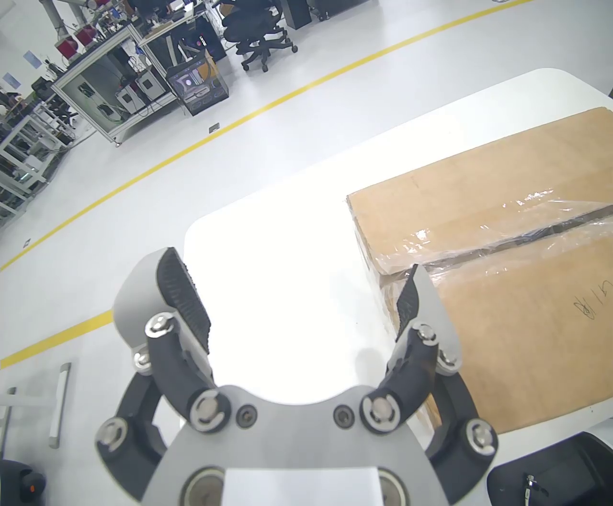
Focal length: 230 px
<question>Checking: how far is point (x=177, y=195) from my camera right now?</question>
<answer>1826 millimetres from the camera.</answer>
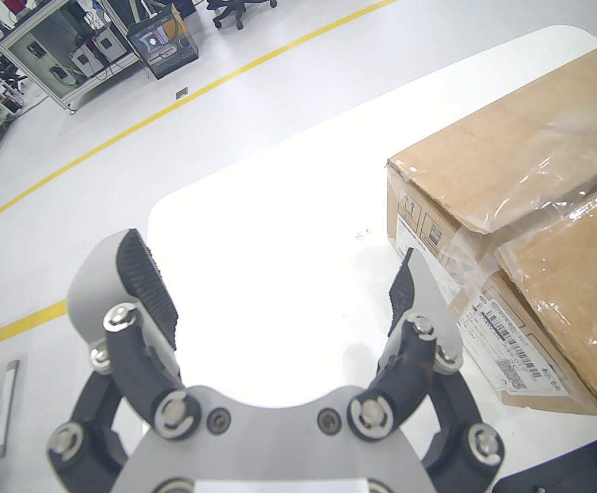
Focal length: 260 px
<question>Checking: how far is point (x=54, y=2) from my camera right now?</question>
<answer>1873 millimetres from the camera.</answer>
